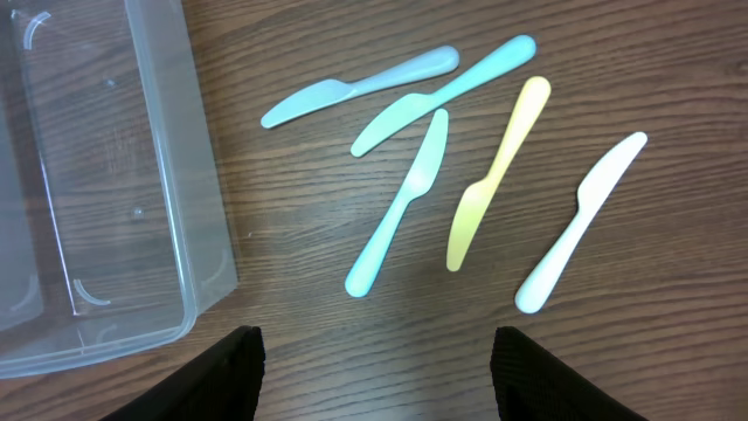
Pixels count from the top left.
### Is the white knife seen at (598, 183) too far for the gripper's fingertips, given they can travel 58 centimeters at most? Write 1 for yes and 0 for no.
0

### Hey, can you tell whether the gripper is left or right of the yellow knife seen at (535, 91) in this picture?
left

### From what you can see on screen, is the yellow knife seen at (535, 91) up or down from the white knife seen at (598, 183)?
up

